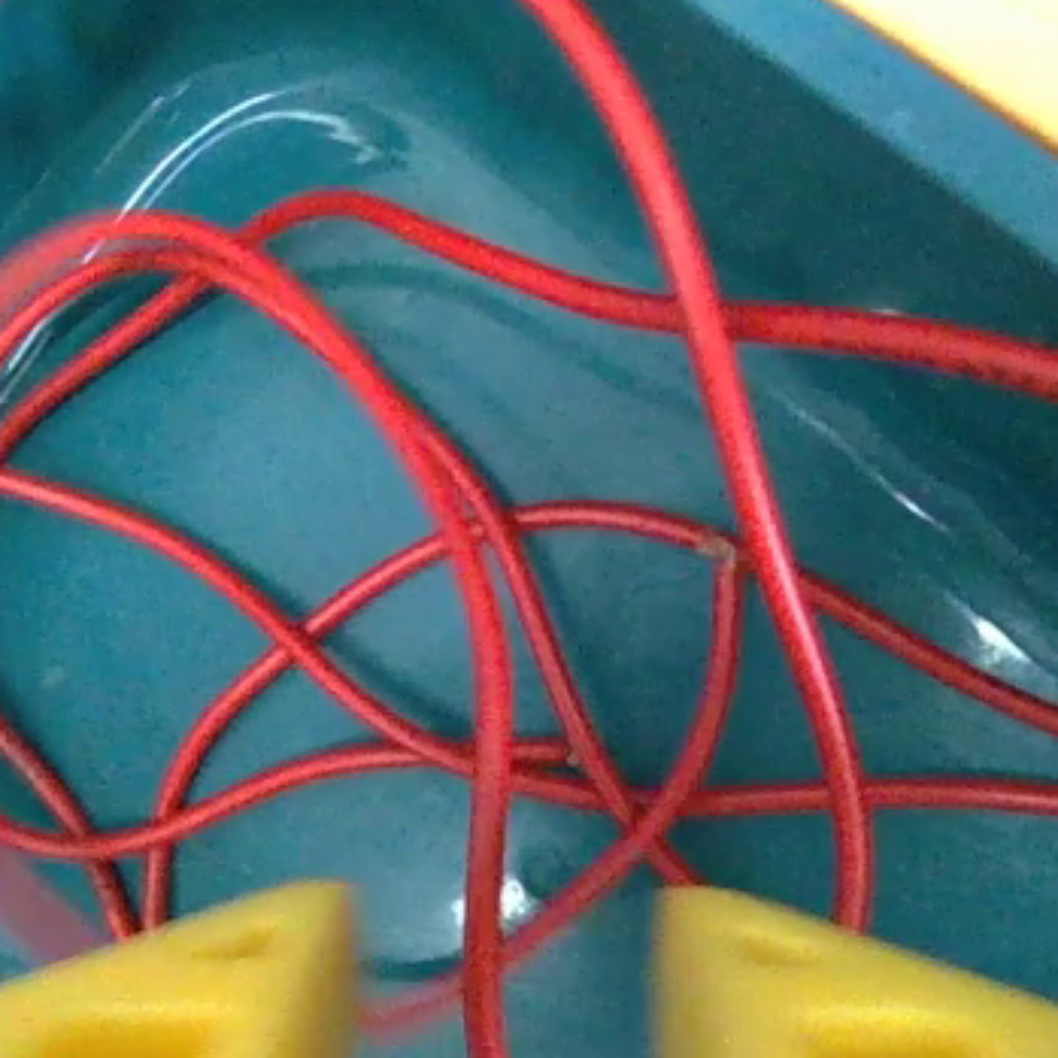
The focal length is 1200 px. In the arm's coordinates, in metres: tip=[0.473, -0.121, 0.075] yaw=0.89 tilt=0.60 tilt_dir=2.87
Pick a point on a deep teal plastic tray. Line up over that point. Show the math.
Deep teal plastic tray: pixel (231, 31)
Going straight down, the gripper lands at: (615, 837)
Error right in the picture ≈ -0.045 m
Error up in the picture ≈ 0.099 m
Picture right, in the arm's axes = (cos(yaw), sin(yaw)) = (cos(0.89), sin(0.89)) = (0.629, 0.777)
Picture up, in the arm's axes = (-sin(yaw), cos(yaw)) = (-0.777, 0.629)
Move = error right × picture right + error up × picture up = -0.045 × (0.629, 0.777) + 0.099 × (-0.777, 0.629) = (-0.105, 0.027) m
Target = tip + move = (0.473, -0.121) + (-0.105, 0.027) = (0.368, -0.094) m
Distance to move = √((-0.105)² + 0.027²) = 0.108 m
Already lined up (within 0.02 m)? 0.108 ≥ 0.02, so no
